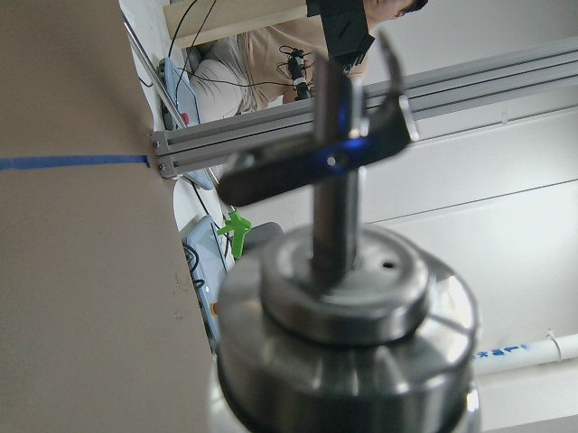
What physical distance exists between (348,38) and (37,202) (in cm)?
102.3

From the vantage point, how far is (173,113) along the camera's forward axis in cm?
92.1

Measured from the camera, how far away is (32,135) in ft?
1.154

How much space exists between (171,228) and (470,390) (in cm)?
51.9

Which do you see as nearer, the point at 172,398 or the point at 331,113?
the point at 331,113

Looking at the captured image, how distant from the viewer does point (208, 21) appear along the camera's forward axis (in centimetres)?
118.4

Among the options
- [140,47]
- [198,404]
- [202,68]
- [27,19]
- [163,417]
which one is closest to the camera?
[27,19]

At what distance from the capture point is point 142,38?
37.35 inches

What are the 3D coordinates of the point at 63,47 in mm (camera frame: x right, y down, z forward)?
(-233, -173, 430)

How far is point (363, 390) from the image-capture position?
4.95 inches

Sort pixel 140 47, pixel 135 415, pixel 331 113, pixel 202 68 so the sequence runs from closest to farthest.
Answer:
pixel 331 113 < pixel 135 415 < pixel 140 47 < pixel 202 68

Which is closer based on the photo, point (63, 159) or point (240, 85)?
point (63, 159)

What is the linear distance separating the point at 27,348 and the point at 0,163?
0.450 ft

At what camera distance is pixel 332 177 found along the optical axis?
14.0cm

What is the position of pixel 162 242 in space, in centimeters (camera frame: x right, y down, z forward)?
(-17.4, 3.7, 56.9)

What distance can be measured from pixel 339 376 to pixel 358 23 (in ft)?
3.891

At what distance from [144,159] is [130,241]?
0.444ft

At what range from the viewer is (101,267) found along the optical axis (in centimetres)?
41.2

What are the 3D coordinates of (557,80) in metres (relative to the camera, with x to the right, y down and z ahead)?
(0.353, -0.178, 0.549)

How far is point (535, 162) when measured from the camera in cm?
245.3

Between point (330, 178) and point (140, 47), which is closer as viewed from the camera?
point (330, 178)

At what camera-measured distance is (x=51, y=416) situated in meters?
0.304

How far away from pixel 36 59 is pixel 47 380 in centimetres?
27.8
